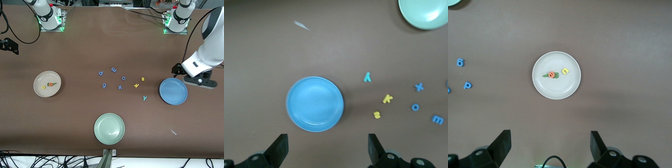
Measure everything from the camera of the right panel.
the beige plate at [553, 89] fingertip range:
0.42 m
